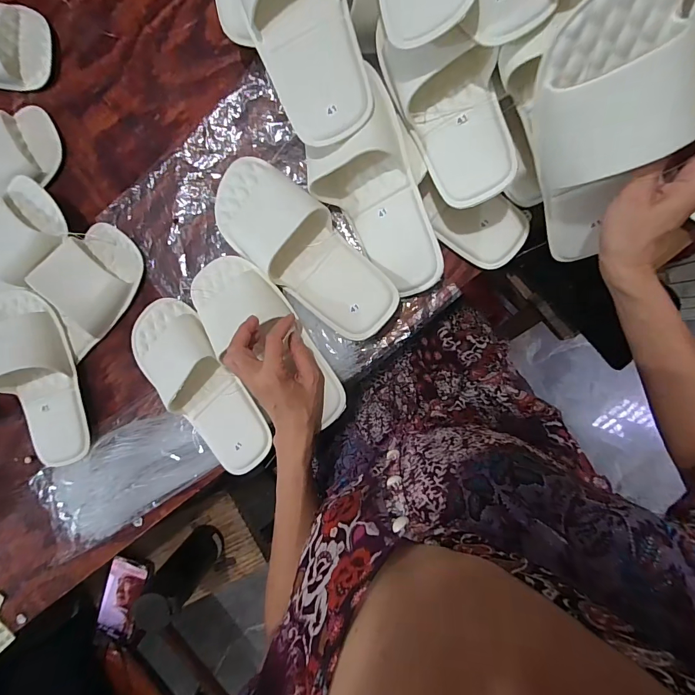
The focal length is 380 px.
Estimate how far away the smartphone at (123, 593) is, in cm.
71.0
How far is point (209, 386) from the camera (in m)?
0.439
